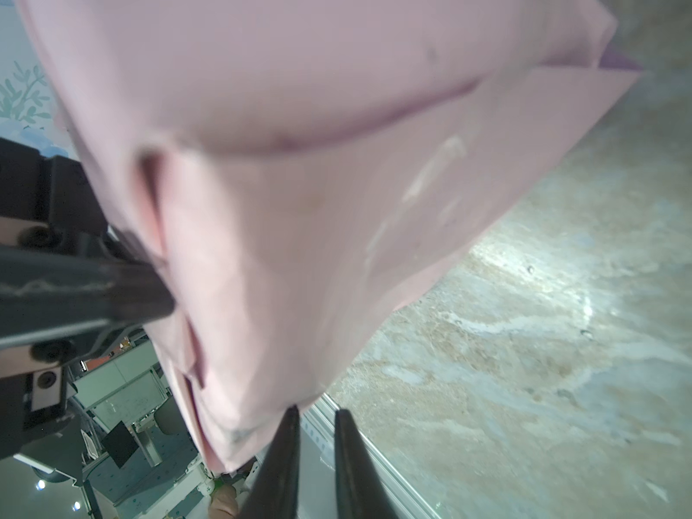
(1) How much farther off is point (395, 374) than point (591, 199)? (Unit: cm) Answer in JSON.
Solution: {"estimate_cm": 11.8}
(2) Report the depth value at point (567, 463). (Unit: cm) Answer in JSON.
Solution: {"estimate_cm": 16.8}
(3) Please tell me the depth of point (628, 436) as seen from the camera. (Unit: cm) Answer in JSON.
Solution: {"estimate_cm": 14.3}
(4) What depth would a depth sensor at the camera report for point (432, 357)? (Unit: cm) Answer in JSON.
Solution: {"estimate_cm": 20.1}
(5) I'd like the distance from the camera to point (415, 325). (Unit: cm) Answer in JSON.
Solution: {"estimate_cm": 19.9}
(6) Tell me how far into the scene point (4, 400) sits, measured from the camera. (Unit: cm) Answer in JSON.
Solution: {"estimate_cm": 9.0}
